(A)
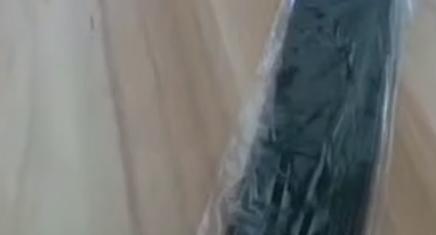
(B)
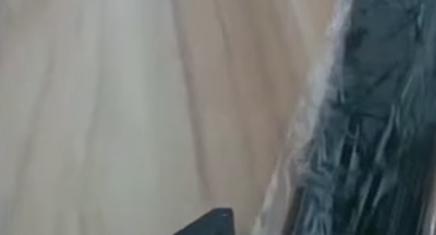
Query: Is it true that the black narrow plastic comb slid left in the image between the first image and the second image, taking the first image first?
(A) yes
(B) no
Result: B
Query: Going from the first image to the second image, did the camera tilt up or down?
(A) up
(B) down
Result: B
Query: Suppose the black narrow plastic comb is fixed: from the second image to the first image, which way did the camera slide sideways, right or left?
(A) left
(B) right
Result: B
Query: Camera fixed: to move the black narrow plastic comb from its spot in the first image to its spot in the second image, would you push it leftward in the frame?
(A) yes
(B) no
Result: B
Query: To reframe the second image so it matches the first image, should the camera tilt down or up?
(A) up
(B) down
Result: A
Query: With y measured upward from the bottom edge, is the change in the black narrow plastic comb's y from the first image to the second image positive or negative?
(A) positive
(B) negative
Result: A
